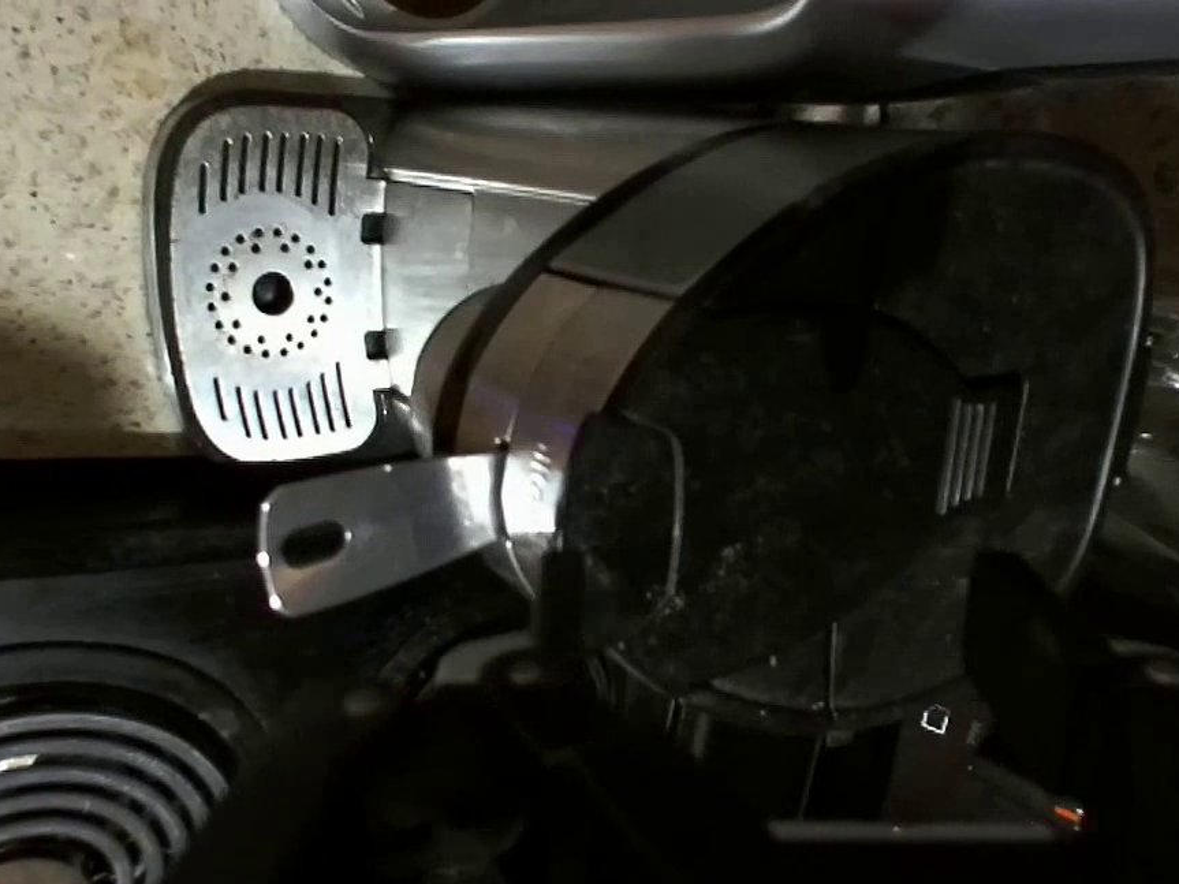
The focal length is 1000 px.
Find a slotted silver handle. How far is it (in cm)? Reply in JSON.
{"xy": [375, 523], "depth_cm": 19.9}
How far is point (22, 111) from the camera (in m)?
0.380
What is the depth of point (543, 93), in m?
0.389
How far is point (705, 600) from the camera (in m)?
0.224
